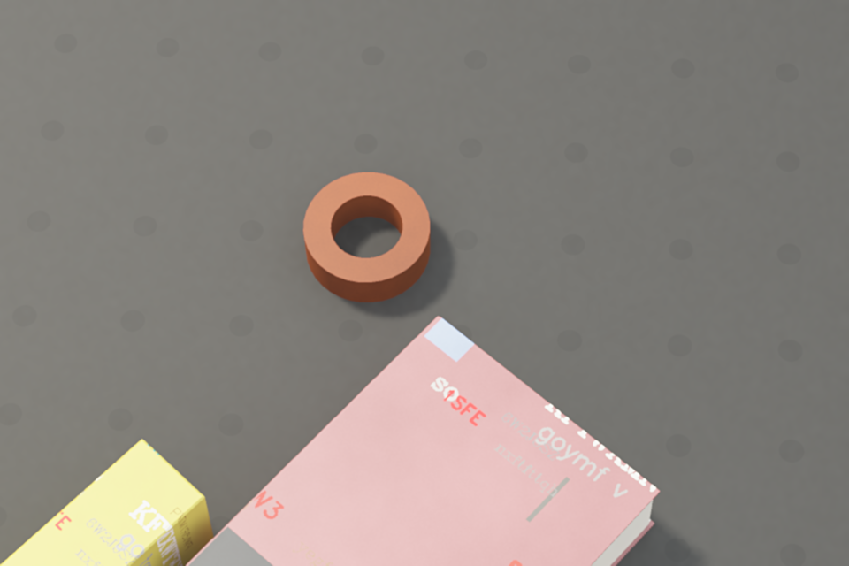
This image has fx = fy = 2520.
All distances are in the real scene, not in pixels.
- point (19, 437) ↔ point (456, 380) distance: 19 cm.
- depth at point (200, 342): 111 cm.
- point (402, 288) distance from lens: 111 cm.
